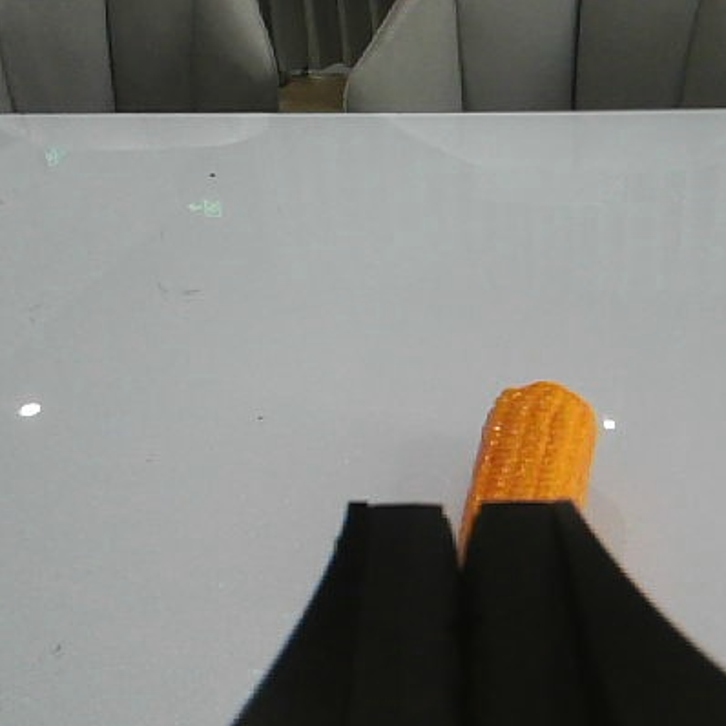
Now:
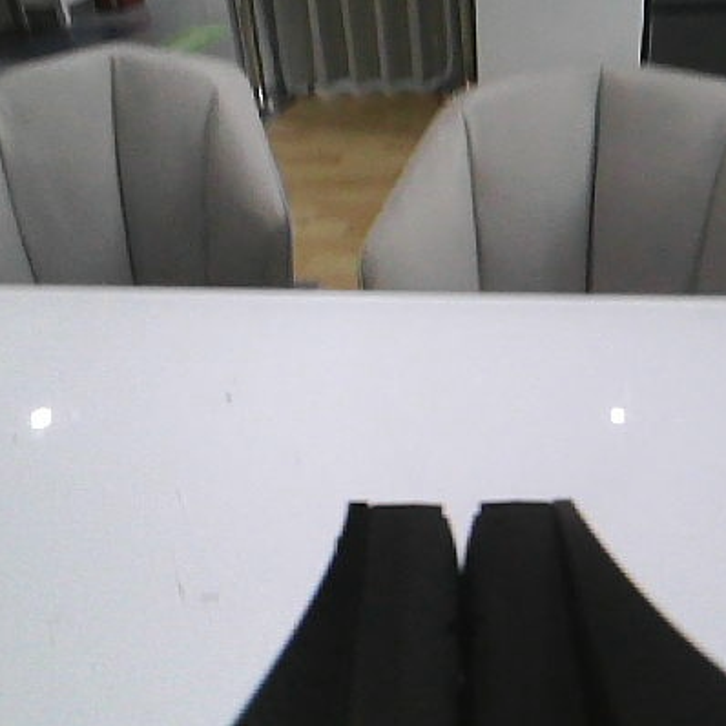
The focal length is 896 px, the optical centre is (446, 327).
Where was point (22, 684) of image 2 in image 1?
[0, 337]
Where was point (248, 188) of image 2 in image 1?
[236, 37]
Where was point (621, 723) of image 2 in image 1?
on the gripper
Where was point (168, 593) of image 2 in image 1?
[148, 283]
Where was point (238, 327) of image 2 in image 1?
[222, 129]
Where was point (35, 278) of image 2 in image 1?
hidden
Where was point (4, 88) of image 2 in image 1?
out of view
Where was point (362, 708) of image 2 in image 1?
on the gripper
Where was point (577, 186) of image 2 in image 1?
[561, 26]
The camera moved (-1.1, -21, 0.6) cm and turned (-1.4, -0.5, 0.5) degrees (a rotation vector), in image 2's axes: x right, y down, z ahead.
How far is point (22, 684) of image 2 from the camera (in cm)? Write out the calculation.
Same point in image 1: (0, 337)
Lens distortion: small
Corrected for the turn = (0, 337) rotated by (1.4, 0.5, -0.5) degrees = (10, 319)
Shift in y = 319 − 684 = -365 px
Pixels from centre = 319 − 327 = -8 px
Depth = (focal length × move down − pixels from centre × move ahead) ÷ shift = (896 × (-21) − (-8) × 0.6) ÷ (-365) = (-18816 − (-4.8)) ÷ (-365) = -18811.2 ÷ (-365) = 51.5 cm
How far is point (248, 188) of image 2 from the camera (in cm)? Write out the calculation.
Same point in image 1: (236, 37)
Lens distortion: small
Corrected for the turn = (236, 37) rotated by (1.4, 0.5, -0.5) degrees = (240, 15)
Shift in y = 15 − 188 = -173 px
Pixels from centre = 15 − 327 = -312 px
Depth = (focal length × move down − pixels from centre × move ahead) ÷ shift = (896 × (-21) − (-312) × 0.6) ÷ (-173) = (-18816 − (-187.2)) ÷ (-173) = -18628.8 ÷ (-173) = 107.7 cm
